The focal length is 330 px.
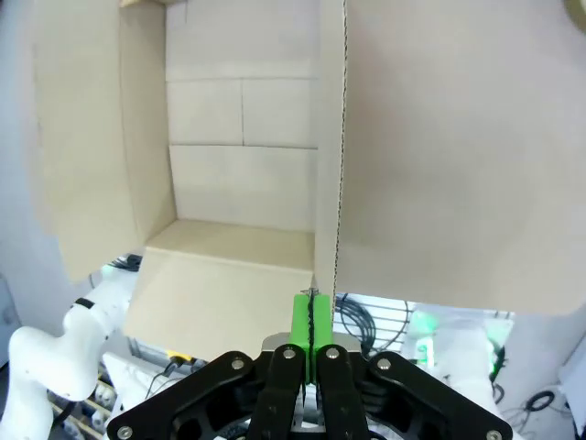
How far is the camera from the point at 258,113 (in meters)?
0.43

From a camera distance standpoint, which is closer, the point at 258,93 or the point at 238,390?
the point at 238,390

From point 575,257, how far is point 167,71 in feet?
2.25

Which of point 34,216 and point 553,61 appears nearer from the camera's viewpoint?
point 553,61

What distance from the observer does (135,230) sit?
16.77 inches

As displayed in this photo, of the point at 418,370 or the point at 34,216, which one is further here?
the point at 34,216

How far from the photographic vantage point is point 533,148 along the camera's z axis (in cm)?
35.0

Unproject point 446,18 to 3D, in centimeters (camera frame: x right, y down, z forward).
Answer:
(18.6, -25.4, 31.8)

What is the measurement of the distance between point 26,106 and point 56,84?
42.8cm

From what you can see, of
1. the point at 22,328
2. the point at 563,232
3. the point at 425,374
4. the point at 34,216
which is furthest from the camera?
the point at 34,216

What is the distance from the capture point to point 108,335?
25.59 inches

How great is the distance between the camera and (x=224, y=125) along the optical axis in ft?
1.46

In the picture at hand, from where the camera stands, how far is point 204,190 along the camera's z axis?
1.613ft

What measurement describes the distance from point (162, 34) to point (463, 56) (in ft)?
1.35

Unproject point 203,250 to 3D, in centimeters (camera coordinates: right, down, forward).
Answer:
(-12.0, 3.1, 43.5)

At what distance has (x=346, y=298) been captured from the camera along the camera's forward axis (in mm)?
681

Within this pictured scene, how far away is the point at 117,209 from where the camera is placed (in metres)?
0.39

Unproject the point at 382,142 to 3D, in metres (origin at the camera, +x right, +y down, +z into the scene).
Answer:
(0.113, -0.108, 0.404)

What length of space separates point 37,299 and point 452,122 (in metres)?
3.39

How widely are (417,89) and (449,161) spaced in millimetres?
100

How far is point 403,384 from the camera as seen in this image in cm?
8.8

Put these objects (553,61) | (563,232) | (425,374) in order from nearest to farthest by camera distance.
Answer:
(425,374) → (553,61) → (563,232)

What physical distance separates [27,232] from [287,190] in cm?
264.3
